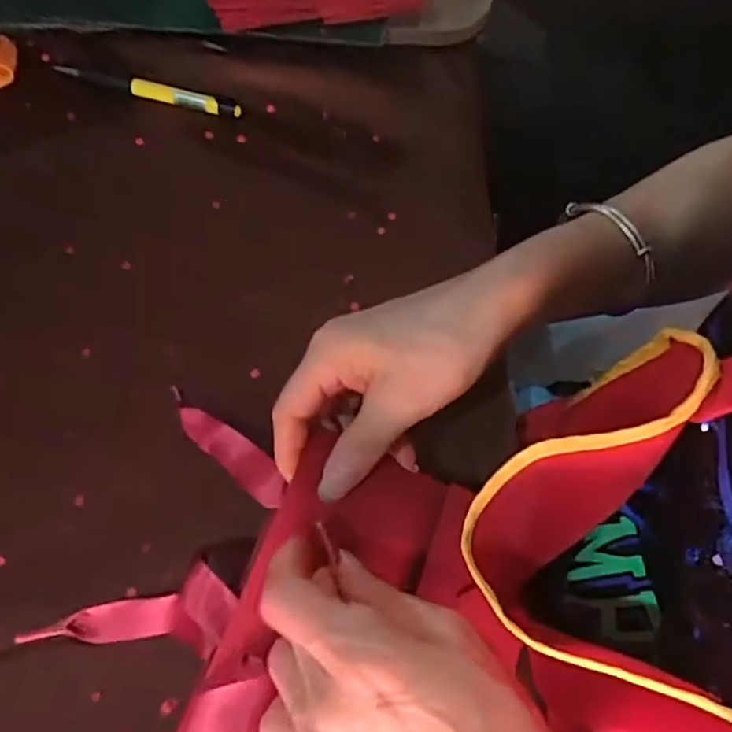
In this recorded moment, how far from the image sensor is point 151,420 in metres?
0.345

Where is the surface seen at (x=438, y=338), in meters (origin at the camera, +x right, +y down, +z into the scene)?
(0.030, -0.011, 0.258)

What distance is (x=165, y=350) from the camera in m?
0.359

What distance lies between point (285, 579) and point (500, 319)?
13.2 cm

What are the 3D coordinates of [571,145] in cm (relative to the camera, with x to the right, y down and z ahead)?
(19.7, -21.1, 60.3)

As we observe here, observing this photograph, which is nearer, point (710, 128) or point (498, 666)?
point (498, 666)

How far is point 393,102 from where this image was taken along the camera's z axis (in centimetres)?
42.7

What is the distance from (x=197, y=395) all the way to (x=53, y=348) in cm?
8.6

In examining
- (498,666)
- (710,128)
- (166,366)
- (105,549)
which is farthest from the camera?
(710,128)

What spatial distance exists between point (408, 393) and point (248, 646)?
0.403 ft

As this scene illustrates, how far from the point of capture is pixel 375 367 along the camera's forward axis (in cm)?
26.2

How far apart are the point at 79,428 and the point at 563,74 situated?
476mm

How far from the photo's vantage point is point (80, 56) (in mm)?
433

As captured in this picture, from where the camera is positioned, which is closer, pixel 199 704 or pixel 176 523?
pixel 199 704

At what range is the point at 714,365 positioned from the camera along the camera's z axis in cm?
19.1

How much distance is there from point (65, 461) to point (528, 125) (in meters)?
0.489

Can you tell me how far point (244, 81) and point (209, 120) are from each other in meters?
0.037

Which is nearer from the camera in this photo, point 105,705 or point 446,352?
point 446,352

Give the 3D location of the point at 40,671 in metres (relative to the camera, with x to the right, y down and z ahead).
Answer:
(-0.154, 0.145, 0.299)

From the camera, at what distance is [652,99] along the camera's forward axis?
55.1 centimetres

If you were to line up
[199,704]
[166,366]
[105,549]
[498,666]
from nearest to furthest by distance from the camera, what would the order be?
[498,666] < [199,704] < [105,549] < [166,366]

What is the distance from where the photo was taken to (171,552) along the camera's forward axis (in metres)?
0.325

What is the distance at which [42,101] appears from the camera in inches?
16.35
